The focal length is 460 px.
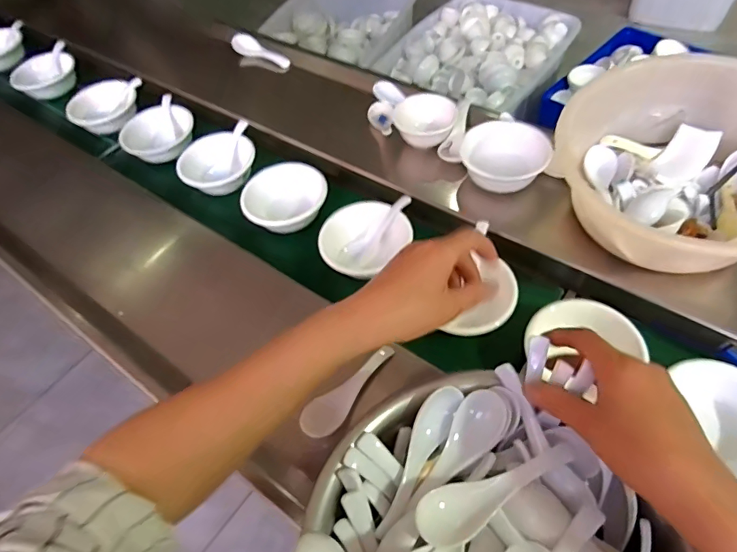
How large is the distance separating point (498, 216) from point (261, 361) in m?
0.420

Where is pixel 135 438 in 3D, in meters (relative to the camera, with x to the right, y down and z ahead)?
(-0.149, 0.104, 0.298)

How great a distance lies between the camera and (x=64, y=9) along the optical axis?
118.2 centimetres

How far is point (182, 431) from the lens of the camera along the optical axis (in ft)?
0.953

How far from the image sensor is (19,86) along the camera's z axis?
90.6 cm

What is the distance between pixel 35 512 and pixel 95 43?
1406 millimetres

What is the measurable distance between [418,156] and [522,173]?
0.148 meters

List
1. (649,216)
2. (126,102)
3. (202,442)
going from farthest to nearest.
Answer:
(126,102)
(649,216)
(202,442)

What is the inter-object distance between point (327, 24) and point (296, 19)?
0.449 ft

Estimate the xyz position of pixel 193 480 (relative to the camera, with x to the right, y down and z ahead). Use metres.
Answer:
(-0.114, 0.134, 0.302)

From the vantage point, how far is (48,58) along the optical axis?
37.03 inches

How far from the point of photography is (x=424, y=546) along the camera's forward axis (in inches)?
11.51

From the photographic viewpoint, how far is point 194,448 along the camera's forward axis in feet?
0.966

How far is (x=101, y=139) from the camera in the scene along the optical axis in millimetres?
811

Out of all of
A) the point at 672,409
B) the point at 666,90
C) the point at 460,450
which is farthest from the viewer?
the point at 666,90

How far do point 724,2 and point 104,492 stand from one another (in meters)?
2.920

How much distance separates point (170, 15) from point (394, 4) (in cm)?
99.3

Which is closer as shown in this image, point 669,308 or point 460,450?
point 460,450

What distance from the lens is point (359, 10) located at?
80.30 inches

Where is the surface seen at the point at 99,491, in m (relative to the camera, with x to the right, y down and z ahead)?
(-0.157, 0.126, 0.272)

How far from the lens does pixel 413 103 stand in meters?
0.663

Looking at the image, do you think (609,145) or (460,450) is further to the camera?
(609,145)
